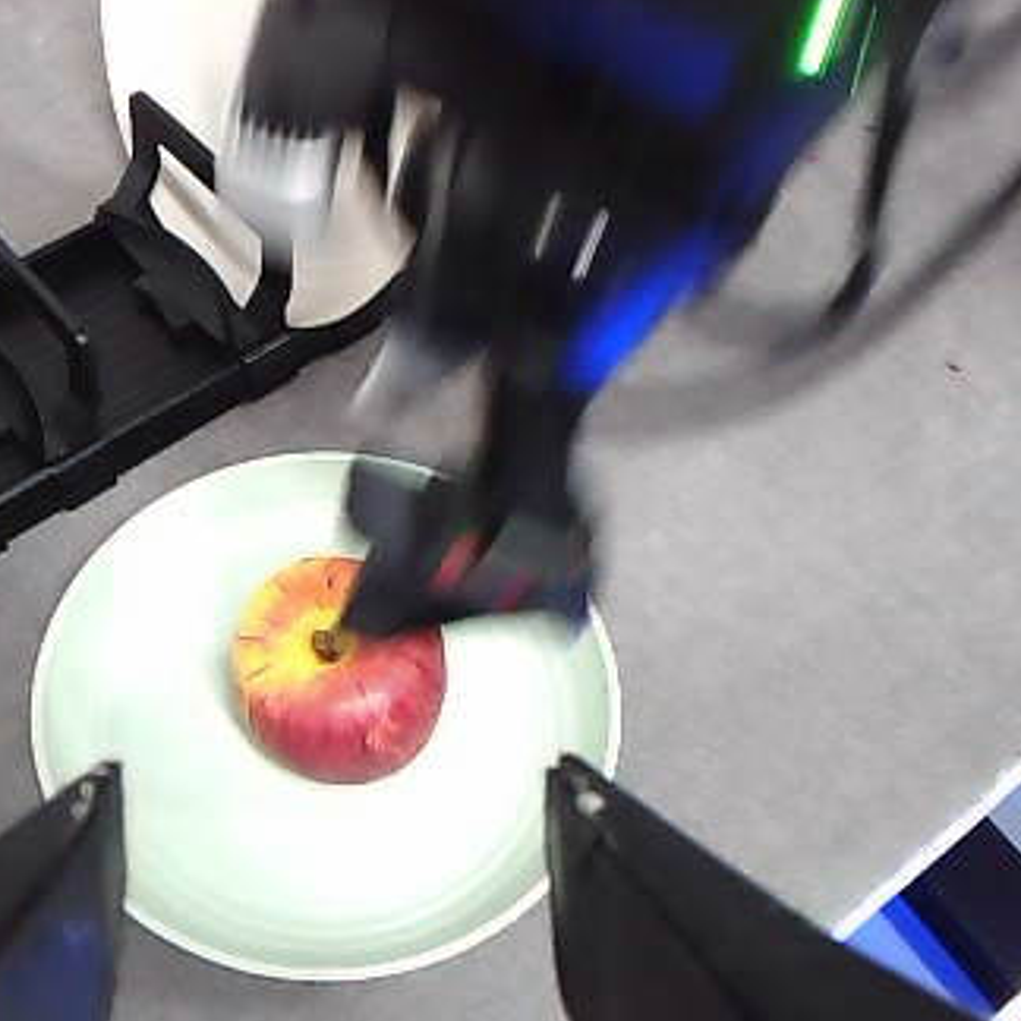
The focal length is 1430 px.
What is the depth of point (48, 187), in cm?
66.4
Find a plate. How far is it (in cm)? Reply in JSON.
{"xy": [269, 871], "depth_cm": 47.4}
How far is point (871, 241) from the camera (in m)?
0.628
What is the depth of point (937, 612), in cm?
53.4
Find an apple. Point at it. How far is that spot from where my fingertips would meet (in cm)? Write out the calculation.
Where the fingertips would meet: pixel (337, 808), depth ≈ 13.3 cm
Apple: pixel (338, 704), depth ≈ 44.8 cm
Forward = object depth − fingertip depth = 44.8 − 13.3 = 31.5 cm
Right of the fingertips ≈ 0.0 cm
Down from the fingertips ≈ 3.1 cm
Straight-line distance = √(forward² + right² + down²) = √(31.5² + 0.0² + 3.1²) = 31.7 cm
